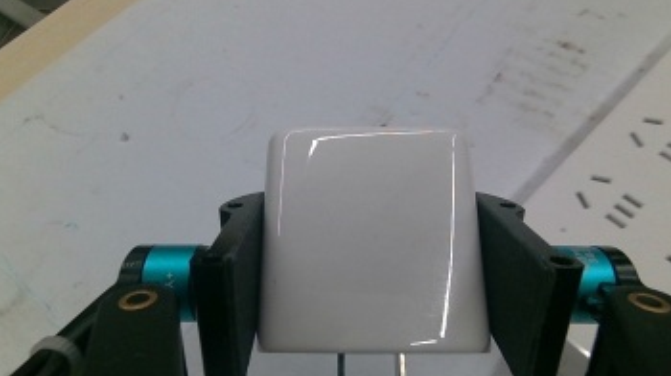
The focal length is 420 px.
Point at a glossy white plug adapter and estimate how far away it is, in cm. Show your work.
Position in the image: (372, 259)
Opposite edges: (373, 129), (373, 352)
Size in the image = 352 − 129 = 223 px
True size ≈ 4.4 cm
Depth = focal length × true size ÷ size in the image = 420 × 4.4 ÷ 223 = 8.3 cm
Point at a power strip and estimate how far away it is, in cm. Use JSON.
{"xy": [639, 196], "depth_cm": 17.1}
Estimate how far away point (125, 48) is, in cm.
27.7
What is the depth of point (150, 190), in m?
0.227
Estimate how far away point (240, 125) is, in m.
0.241
